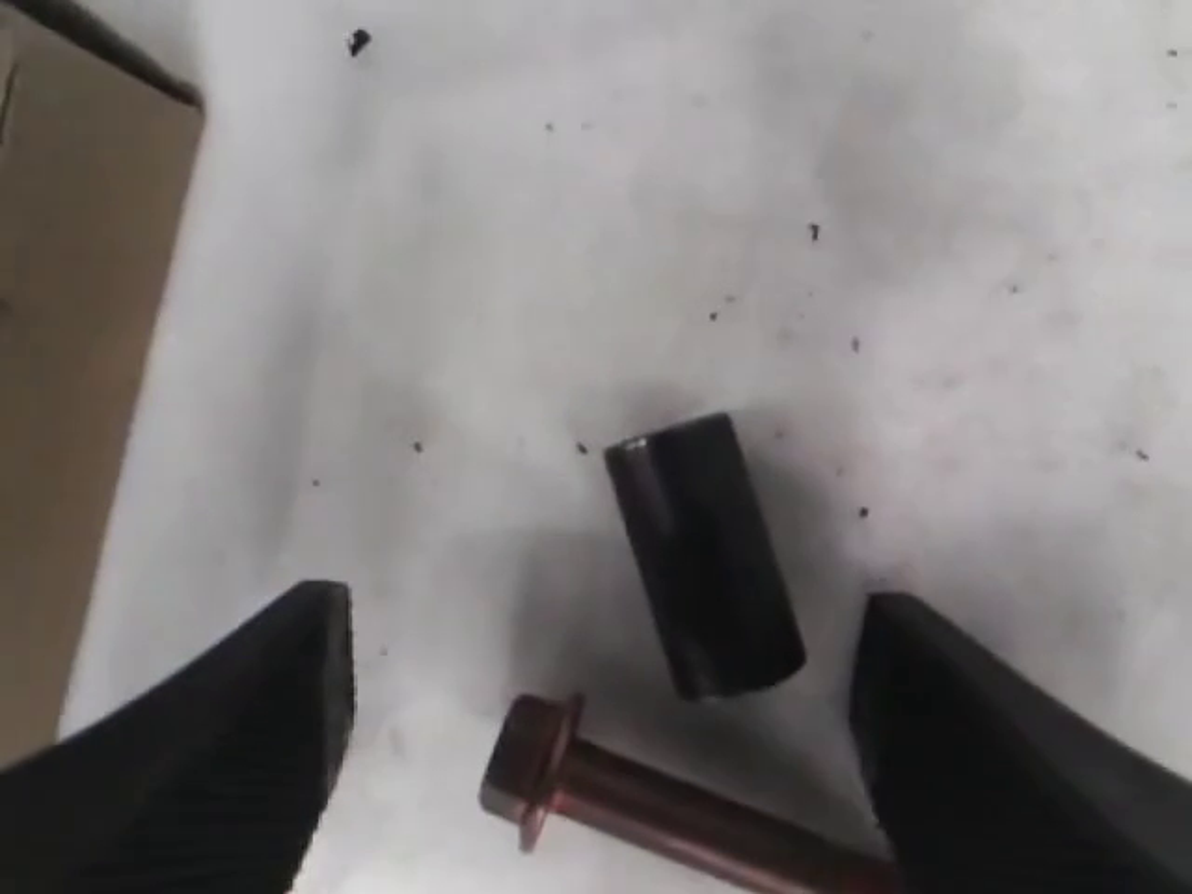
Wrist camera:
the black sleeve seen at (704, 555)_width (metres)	0.018
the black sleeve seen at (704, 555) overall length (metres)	0.035
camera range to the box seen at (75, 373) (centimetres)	13.1
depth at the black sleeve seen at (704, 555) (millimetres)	118
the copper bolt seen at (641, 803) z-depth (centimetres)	12.2
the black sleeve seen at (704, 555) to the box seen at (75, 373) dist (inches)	3.6
